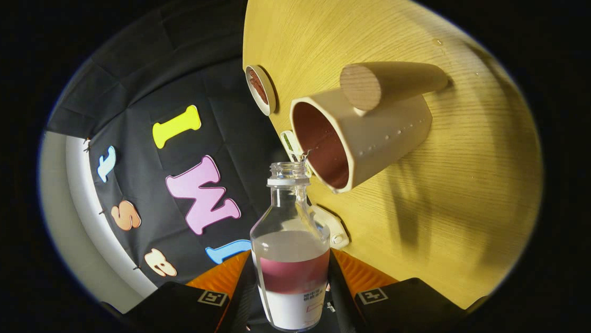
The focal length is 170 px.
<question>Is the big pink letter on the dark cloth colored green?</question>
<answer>No, that letter is pink.</answer>
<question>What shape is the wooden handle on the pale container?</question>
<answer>It is shaped like a cylinder with a rounded end.</answer>
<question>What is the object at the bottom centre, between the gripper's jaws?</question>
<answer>A clear bottle</answer>
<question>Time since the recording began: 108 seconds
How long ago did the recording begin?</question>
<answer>108 seconds</answer>
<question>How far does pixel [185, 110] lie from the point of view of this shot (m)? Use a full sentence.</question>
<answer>The range from the camera to pixel [185, 110] is 0.730 m.</answer>
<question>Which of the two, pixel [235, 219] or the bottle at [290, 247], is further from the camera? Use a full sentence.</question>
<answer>From the camera's viewpoint, the farther of pixel [235, 219] and the bottle at [290, 247] is pixel [235, 219].</answer>
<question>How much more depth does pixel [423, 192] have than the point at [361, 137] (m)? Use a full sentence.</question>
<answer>Pixel [423, 192] sits deeper in the scene than the point at [361, 137], by 0.074 m.</answer>
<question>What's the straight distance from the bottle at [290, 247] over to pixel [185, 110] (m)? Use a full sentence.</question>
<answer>The Euclidean distance from the bottle at [290, 247] to pixel [185, 110] measures 0.937 m.</answer>
